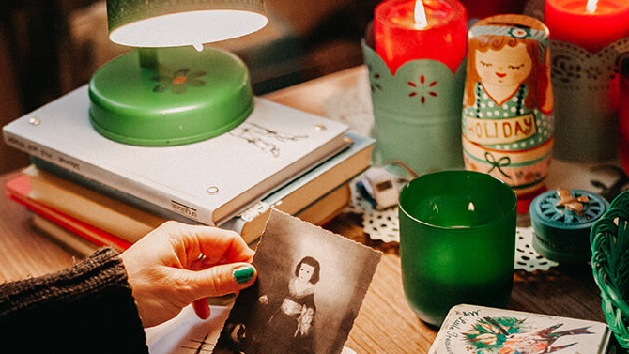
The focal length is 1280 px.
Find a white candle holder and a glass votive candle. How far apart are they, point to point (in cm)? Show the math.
White candle holder: at (590, 88), depth ≈ 102.6 cm
Glass votive candle: at (456, 242), depth ≈ 87.1 cm
Offset in the image plane ≈ 19.2 cm
Depth offset = 102.6 - 87.1 = 15.5 cm
Straight-line distance = √(offset in the image plane² + depth offset²) = √(19.2² + 15.5²) = 24.7 cm
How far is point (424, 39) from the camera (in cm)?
100.3
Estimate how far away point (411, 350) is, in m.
0.91
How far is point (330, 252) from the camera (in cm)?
87.0
